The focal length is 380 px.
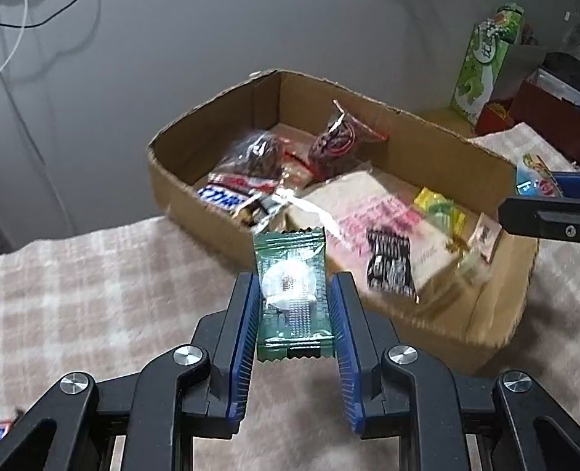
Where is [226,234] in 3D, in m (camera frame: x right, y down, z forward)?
(-0.037, 0.000, 0.220)

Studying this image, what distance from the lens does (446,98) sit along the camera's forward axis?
0.852 metres

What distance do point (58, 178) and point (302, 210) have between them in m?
0.581

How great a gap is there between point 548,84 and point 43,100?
1.042 meters

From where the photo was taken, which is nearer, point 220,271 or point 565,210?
point 565,210

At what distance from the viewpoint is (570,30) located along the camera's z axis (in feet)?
2.692

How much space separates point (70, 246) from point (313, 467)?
0.735 feet

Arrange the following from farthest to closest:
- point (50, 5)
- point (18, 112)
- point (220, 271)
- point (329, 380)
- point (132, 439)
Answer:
point (18, 112), point (50, 5), point (220, 271), point (329, 380), point (132, 439)

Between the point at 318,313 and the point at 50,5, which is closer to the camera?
the point at 318,313

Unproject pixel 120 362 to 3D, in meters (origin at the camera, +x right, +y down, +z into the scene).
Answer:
(-0.101, 0.079, 0.203)

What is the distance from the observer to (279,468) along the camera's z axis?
17.4cm

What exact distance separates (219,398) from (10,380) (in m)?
0.204

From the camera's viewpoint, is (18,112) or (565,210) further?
(18,112)

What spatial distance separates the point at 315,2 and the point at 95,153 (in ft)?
1.549

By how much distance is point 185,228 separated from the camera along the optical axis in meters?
0.270

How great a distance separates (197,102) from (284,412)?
55.4cm

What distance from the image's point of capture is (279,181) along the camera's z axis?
0.973 feet

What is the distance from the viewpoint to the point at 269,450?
18.0 centimetres

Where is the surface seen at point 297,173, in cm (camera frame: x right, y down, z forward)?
(0.6, -5.1, 30.9)

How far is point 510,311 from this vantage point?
0.593 ft

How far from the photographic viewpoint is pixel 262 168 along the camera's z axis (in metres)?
0.278

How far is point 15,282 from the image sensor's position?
22.1 cm

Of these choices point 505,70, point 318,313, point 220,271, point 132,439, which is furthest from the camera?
point 505,70
